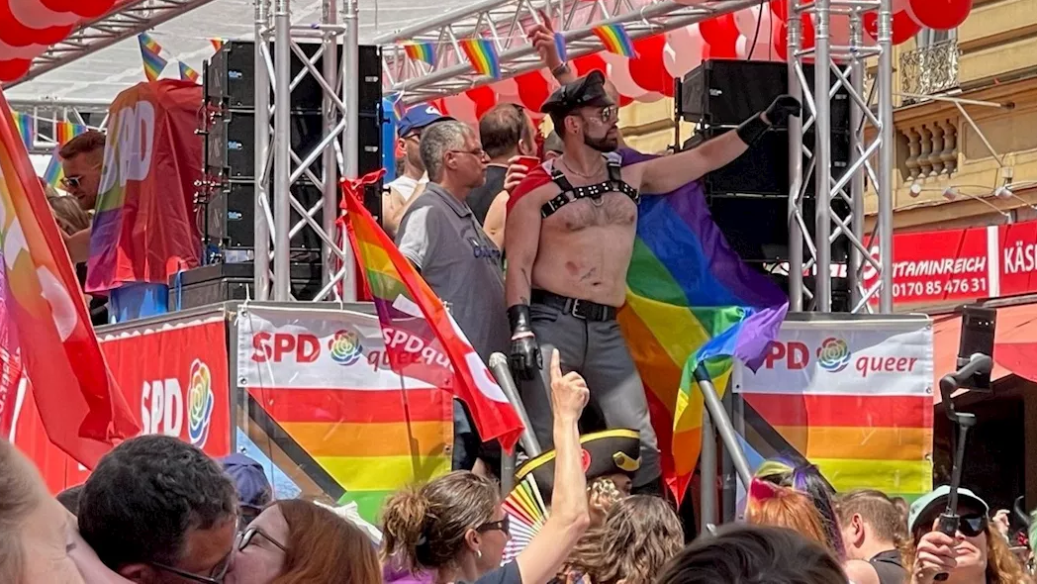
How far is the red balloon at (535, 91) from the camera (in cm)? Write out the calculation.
Edge pixels: (539, 70), (539, 113)
True size ≈ 31.0 cm
Size in pixels = 113 − 70 = 43 px
Focal length ≈ 2080 px
Depth = focal length × true size / size in pixels = 2080 × 31.0 / 43 = 1499.5 cm
